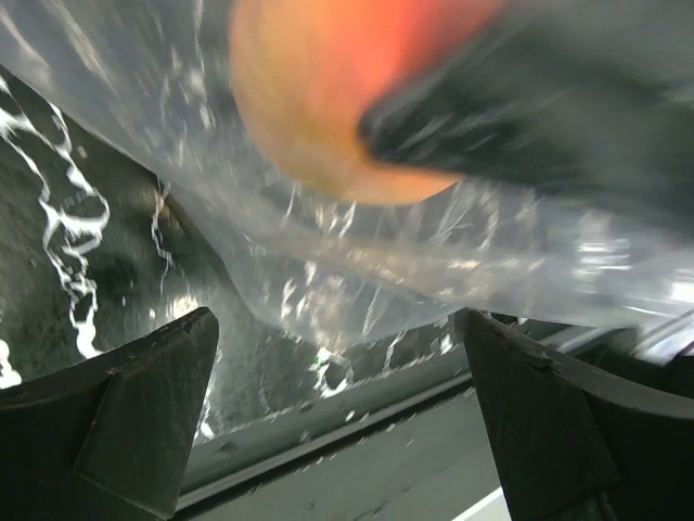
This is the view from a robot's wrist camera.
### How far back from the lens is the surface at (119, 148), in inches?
Approximately 7.8 inches.

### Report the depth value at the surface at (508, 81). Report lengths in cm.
Close to 8.1 centimetres.

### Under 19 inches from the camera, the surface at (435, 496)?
yes

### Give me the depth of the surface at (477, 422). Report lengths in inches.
It's 14.9 inches away.

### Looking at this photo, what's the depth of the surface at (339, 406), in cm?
Roughly 29.5 centimetres.

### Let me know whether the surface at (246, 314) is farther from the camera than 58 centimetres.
no

